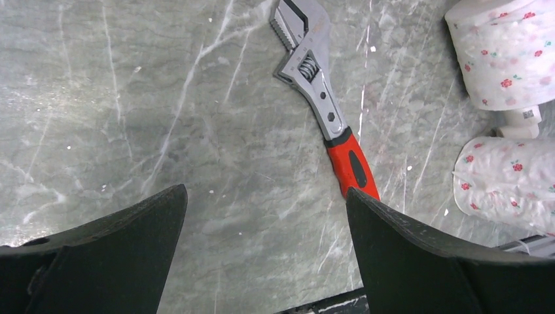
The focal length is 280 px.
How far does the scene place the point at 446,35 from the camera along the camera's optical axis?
336 millimetres

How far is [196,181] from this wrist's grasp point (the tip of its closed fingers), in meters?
0.082

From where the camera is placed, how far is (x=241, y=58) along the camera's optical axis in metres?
0.217

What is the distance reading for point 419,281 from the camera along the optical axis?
7.4 centimetres

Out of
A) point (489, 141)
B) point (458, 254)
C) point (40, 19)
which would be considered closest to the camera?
point (458, 254)

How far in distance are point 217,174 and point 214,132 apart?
1.29 inches

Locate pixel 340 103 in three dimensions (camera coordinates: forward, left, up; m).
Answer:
(0.269, -0.061, 0.053)

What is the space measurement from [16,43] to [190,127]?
104 mm

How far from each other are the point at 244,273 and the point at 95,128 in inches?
6.24

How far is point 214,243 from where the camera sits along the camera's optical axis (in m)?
0.223

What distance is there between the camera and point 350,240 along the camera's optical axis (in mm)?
296

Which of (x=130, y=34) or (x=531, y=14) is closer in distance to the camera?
(x=130, y=34)

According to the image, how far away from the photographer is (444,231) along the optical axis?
0.382m

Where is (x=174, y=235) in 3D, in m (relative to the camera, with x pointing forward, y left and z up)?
(0.133, 0.048, -0.036)

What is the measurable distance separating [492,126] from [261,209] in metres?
0.385

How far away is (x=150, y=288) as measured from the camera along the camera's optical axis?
0.109 m

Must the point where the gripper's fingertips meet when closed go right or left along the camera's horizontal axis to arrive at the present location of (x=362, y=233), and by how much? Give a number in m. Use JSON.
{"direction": "right", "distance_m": 0.043}

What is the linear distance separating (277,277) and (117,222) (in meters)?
0.195

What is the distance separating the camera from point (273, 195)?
0.245 meters

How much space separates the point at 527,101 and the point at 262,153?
291 mm

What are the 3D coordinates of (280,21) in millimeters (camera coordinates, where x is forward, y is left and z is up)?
(215, -3, 105)

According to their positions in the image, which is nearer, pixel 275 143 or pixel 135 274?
pixel 135 274

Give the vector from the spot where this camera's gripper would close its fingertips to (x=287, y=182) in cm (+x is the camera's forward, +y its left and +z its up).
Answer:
(10.1, -1.6, -0.4)

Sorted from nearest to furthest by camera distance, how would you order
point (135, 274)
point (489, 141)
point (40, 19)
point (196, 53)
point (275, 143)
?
1. point (135, 274)
2. point (40, 19)
3. point (196, 53)
4. point (275, 143)
5. point (489, 141)

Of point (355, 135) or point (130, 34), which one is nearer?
point (130, 34)

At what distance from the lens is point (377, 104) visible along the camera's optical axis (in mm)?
294

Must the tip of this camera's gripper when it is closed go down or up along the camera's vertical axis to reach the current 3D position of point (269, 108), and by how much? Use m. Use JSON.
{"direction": "up", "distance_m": 0.059}
